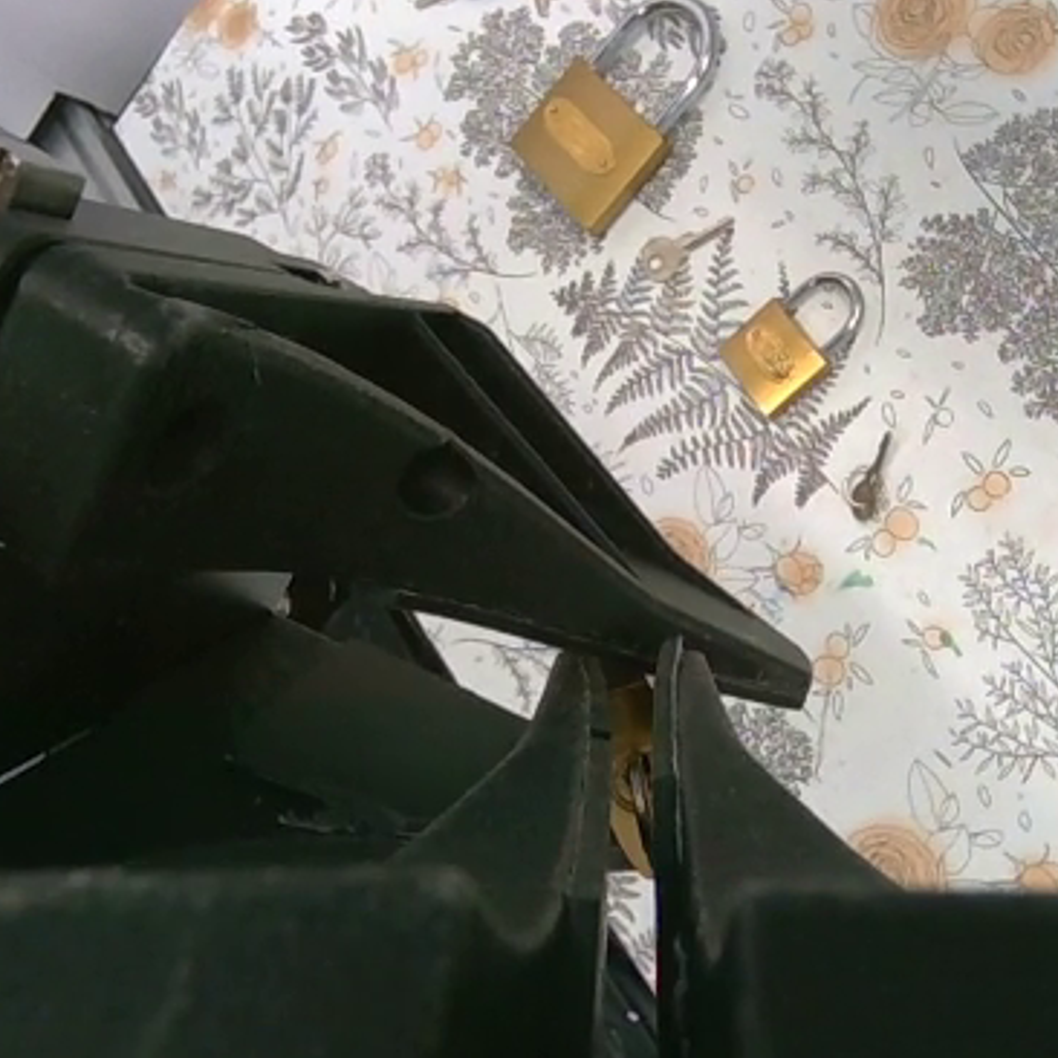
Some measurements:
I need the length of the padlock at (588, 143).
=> Approximately 3.9 inches.
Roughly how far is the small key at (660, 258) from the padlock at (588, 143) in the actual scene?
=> Approximately 2.4 inches.
